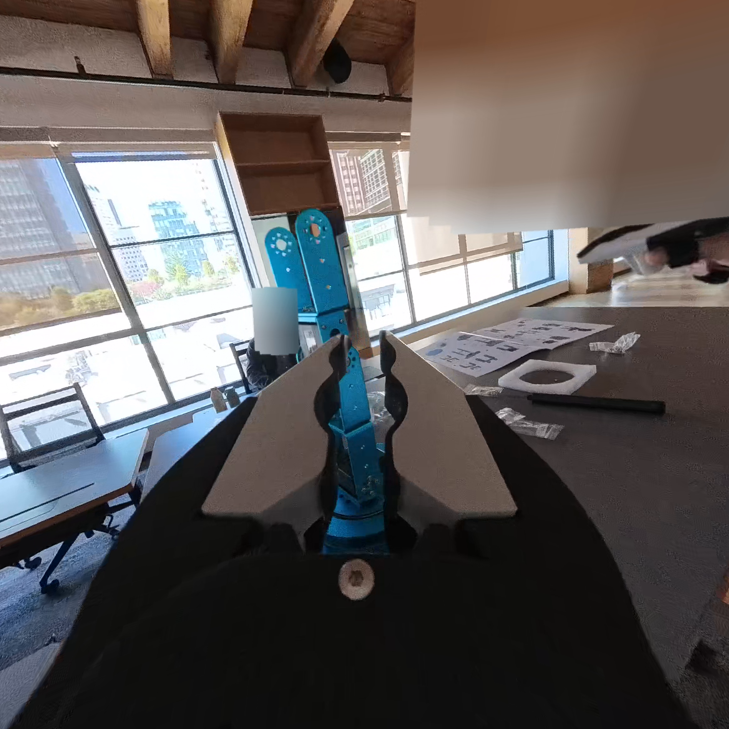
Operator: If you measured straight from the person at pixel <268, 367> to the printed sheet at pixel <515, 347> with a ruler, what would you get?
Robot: Approximately 1.90 metres.
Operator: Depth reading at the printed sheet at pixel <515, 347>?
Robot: The camera is 0.71 metres from the printed sheet at pixel <515, 347>.
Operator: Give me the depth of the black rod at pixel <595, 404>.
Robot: Its depth is about 0.44 metres.
